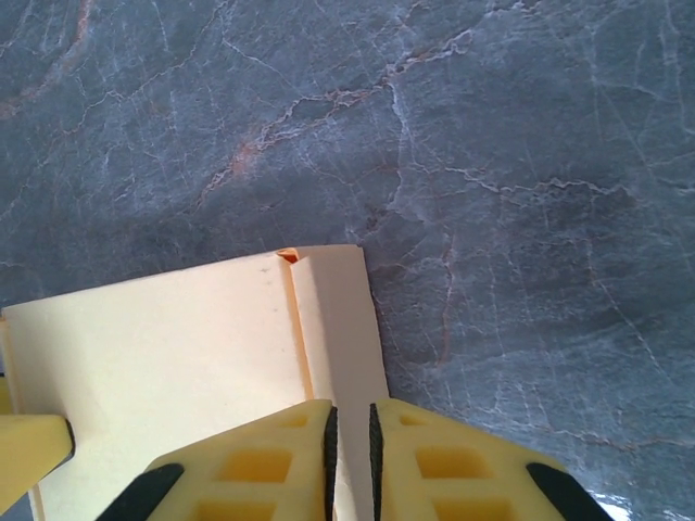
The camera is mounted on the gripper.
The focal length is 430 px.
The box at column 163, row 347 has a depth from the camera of 132 mm.
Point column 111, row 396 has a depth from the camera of 146 mm.
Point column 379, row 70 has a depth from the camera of 135 mm.
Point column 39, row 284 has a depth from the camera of 228 mm.
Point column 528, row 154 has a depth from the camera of 118 mm.
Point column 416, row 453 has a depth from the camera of 67 mm.
